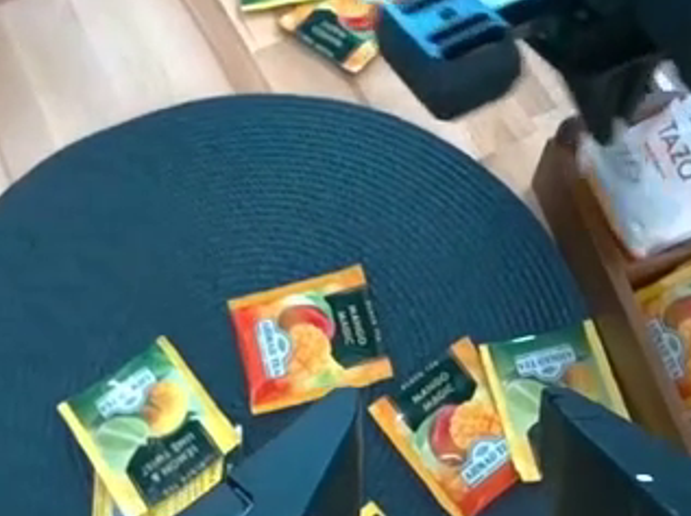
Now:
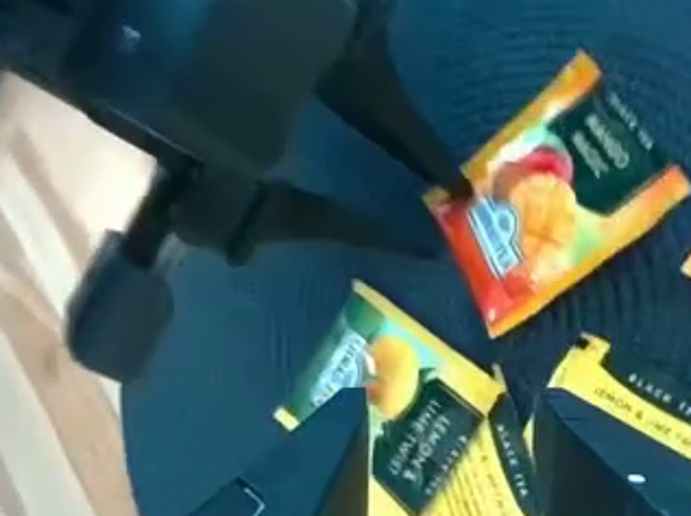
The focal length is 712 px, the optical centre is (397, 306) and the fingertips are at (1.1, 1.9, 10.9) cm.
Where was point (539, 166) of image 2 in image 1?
[314, 320]
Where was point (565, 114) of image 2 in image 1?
[338, 296]
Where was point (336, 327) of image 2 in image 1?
[135, 361]
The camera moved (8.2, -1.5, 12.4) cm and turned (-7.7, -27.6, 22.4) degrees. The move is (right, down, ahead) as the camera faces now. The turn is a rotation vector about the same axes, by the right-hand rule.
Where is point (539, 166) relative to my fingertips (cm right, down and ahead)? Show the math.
Match in image 1: (314, 320)
Lens distortion: small
Without the rotation = (314, 320) rotated by (7.7, 27.6, -22.4) degrees = (654, 184)
Shift in x = 654 - 539 = 115 px
Pixels from centre = 654 - 397 = 257 px
Depth = (focal length * move right - pixels from centre * move ahead) / shift = (712 * 8.2 - 257 * 12.4) / 115 = (5838.4 - 3186.8) / 115 = 2651.6 / 115 = 23.1 cm
Right of the camera = (x - centre x) * depth / focal length = (539 - 397) * 23.1 / 712 = 4.6 cm
Down from the camera = (y - centre y) * depth / focal length = (166 - 306) * 23.1 / 712 = -4.5 cm
From the fingertips = (right, down, depth) - fingertips = (4.6, -4.5, 23.1) - (1.1, 1.9, 10.9) = (3.5, -6.4, 12.2) cm
Would the fingertips close on that exact spot? no
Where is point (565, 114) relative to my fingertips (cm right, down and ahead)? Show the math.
Match in image 1: (338, 296)
Lens distortion: small
Without the rotation = (338, 296) rotated by (7.7, 27.6, -22.4) degrees = (670, 149)
Shift in x = 670 - 565 = 105 px
Pixels from centre = 670 - 397 = 273 px
Depth = (focal length * move right - pixels from centre * move ahead) / shift = (712 * 8.2 - 273 * 12.4) / 105 = (5838.4 - 3385.2) / 105 = 2453.2 / 105 = 23.4 cm
Right of the camera = (x - centre x) * depth / focal length = (565 - 397) * 23.4 / 712 = 5.5 cm
Down from the camera = (y - centre y) * depth / focal length = (114 - 306) * 23.4 / 712 = -6.3 cm
From the fingertips = (right, down, depth) - fingertips = (5.5, -6.3, 23.4) - (1.1, 1.9, 10.9) = (4.4, -8.2, 12.5) cm
Would the fingertips close on that exact spot? no
